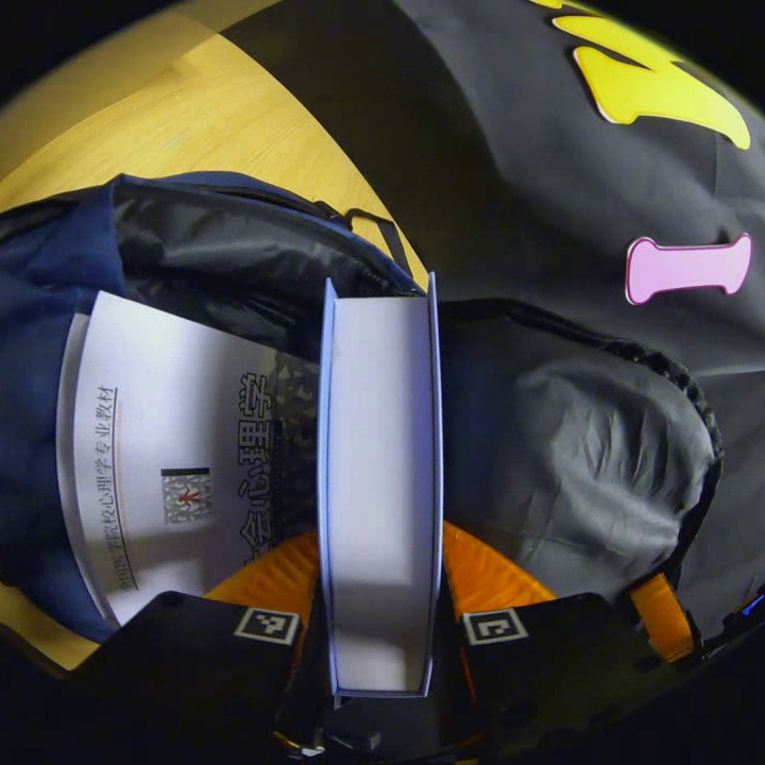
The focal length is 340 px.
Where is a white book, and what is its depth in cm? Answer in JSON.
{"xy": [381, 362], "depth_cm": 12.2}
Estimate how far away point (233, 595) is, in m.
0.077
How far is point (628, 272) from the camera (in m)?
0.400
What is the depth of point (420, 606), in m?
0.094
